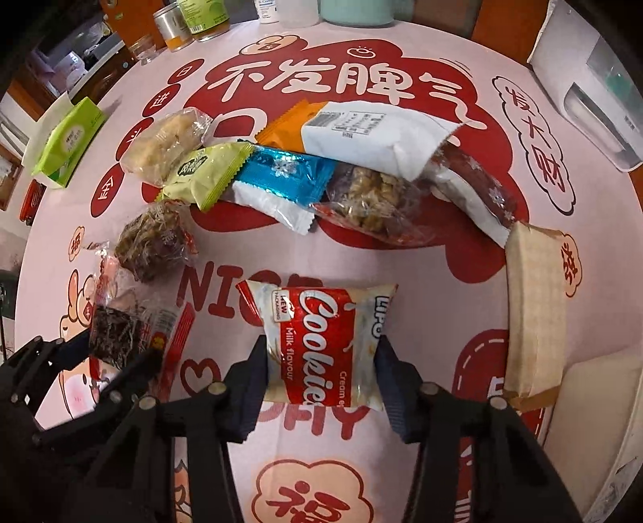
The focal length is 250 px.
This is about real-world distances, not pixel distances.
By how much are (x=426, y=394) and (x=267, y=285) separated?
0.274ft

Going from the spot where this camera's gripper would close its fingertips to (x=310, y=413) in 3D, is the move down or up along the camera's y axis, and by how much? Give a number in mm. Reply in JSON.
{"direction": "down", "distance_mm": 38}

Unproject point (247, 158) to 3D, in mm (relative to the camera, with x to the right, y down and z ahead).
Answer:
(-46, -72, 133)

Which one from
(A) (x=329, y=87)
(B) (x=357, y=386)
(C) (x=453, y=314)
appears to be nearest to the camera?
(B) (x=357, y=386)

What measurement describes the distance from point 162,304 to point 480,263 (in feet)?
0.680

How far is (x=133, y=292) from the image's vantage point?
142mm

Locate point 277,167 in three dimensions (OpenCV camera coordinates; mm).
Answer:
(-26, -63, 131)

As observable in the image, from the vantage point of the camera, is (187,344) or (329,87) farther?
(329,87)

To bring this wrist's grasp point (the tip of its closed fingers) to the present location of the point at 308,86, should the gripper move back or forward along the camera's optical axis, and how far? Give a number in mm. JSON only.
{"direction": "forward", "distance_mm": 45}

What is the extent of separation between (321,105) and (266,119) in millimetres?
60

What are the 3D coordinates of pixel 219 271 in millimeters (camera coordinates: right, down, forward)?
(-63, -3, 140)

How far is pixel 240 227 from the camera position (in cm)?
14.6

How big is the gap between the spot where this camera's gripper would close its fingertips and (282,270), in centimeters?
4.7

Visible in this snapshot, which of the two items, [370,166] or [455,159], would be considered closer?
[370,166]

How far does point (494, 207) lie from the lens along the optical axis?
127 mm

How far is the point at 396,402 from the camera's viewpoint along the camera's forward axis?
77 millimetres

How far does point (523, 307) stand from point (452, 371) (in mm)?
61

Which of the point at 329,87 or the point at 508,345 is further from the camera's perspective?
the point at 329,87

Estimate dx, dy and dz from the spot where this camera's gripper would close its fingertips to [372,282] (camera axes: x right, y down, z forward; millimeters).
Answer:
(27, -33, 4)

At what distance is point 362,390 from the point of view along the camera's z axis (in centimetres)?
10.4

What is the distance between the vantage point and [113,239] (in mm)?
154

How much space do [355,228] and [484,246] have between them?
0.297 ft

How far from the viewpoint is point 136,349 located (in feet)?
0.389

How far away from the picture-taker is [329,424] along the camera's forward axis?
0.387 feet

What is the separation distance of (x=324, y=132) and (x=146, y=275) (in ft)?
0.456

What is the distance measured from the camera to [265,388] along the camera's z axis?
0.331 ft

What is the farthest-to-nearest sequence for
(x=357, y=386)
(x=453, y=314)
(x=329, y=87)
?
(x=329, y=87)
(x=453, y=314)
(x=357, y=386)
